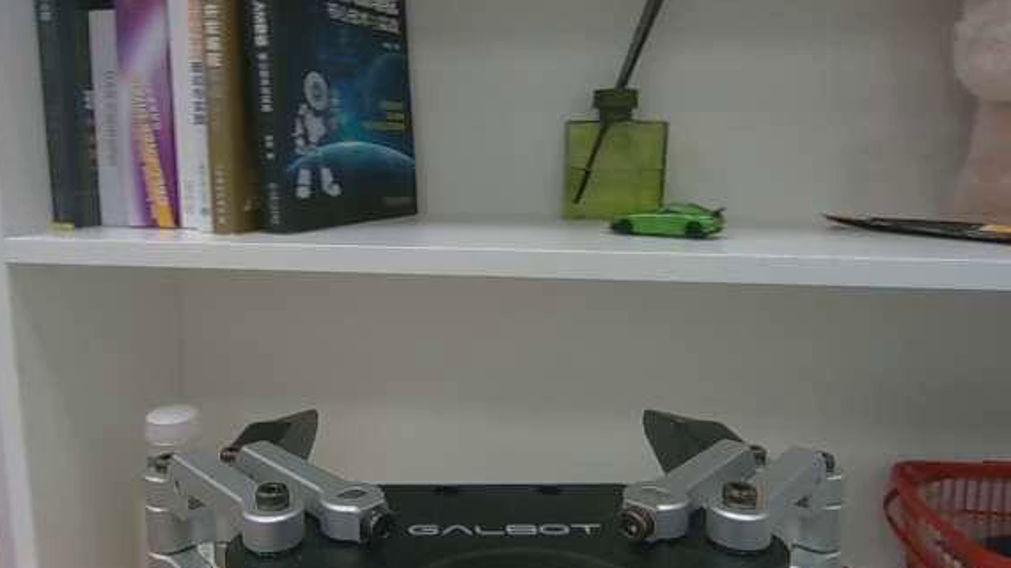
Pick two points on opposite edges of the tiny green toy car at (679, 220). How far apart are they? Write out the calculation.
Physical span ≈ 7.3 cm
Edges: (616, 220), (722, 220)
Span in the image = 722 - 616 = 106 px
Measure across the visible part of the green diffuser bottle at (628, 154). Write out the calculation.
Physical span ≈ 8.6 cm
Edges: (567, 152), (666, 156)
Span in the image = √((666 - 567)² + (156 - 152)²) = 99 px
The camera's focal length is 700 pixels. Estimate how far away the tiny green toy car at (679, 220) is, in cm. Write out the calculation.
Distance from the camera = focal length × physical span / span in the image = 700 × 7.3 / 106 = 48.2 cm
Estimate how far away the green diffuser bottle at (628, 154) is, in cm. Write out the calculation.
Distance from the camera = focal length × physical span / span in the image = 700 × 8.6 / 99 = 60.8 cm
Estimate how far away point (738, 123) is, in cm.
63.7
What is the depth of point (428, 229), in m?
0.544
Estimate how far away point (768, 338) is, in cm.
66.4
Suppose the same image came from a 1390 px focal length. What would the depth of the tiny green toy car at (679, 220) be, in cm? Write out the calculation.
Distance from the camera = focal length × physical span / span in the image = 1390 × 7.3 / 106 = 95.7 cm
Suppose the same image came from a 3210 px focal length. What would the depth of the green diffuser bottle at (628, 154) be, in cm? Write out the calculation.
Distance from the camera = focal length × physical span / span in the image = 3210 × 8.6 / 99 = 278.8 cm
